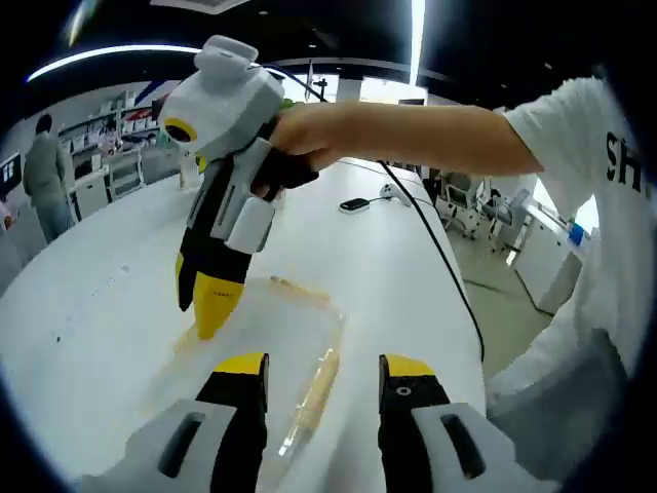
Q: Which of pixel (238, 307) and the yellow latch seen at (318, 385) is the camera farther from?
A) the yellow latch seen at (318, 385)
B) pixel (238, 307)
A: B
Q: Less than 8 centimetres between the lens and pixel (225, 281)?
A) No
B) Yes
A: A
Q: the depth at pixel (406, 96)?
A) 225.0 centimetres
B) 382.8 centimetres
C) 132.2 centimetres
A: B
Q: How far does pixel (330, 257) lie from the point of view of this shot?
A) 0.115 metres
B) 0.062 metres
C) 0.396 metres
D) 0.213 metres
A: C
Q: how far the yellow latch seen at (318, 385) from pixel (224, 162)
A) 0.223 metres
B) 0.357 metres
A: A
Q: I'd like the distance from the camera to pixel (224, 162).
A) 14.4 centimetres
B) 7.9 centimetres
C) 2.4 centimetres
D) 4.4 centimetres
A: A
